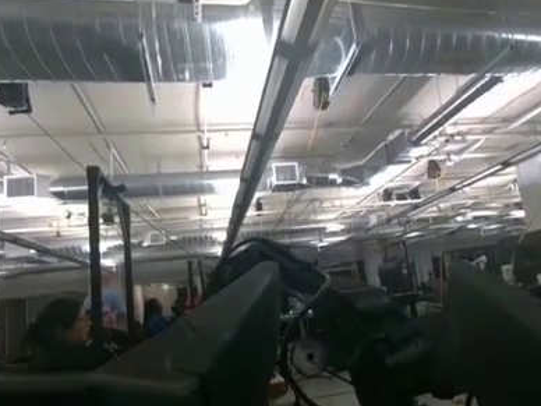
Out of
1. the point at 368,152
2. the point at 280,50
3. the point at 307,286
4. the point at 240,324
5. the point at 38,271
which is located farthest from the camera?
the point at 368,152

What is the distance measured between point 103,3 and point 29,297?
113.56 inches

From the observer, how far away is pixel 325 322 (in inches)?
19.52

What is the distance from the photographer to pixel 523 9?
8.722 ft

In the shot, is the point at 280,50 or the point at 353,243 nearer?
the point at 280,50

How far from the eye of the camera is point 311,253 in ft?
16.43

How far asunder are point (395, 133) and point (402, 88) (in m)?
0.84

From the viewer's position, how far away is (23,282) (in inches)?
163.97

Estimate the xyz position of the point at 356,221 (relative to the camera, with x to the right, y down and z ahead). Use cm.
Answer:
(97.9, 20.3, 501.1)

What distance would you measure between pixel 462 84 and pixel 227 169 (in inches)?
91.33

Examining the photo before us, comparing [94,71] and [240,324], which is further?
[94,71]

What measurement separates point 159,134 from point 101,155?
24.06 inches

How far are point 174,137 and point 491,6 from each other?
2652mm

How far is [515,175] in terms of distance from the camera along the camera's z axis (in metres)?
4.83

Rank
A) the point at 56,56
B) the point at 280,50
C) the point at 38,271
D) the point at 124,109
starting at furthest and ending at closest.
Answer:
the point at 38,271, the point at 124,109, the point at 56,56, the point at 280,50

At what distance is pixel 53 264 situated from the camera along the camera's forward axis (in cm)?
430.9

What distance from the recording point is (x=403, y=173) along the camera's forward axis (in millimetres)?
4977

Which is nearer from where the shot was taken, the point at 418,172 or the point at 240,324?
the point at 240,324

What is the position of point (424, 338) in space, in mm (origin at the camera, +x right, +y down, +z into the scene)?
(146, 128, 410)

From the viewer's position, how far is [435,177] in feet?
16.20

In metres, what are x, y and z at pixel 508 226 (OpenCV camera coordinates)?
(2.722, 0.269, 4.836)

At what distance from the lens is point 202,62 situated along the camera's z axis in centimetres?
241.3

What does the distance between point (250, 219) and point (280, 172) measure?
71.6cm
